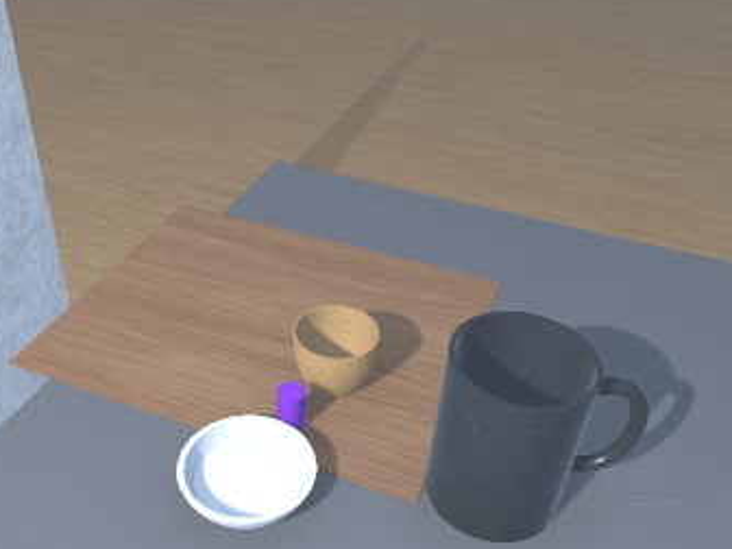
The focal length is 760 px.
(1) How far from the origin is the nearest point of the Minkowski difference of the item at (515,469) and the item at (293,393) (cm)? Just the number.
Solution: 8
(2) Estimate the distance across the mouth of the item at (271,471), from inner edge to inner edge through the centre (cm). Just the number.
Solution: 7
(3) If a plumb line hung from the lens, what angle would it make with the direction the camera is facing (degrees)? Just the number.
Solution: 55
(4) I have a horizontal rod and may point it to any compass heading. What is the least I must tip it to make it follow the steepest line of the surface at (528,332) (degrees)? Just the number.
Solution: 90
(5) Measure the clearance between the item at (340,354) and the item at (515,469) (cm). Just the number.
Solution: 6
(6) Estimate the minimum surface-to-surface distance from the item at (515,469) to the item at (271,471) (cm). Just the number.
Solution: 7
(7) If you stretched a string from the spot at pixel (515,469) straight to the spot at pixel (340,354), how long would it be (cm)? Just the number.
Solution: 18
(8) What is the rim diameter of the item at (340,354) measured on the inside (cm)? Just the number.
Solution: 5
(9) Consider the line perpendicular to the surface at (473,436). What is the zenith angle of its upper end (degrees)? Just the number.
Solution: 90
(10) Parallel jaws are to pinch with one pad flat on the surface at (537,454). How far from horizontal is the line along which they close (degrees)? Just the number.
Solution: 0
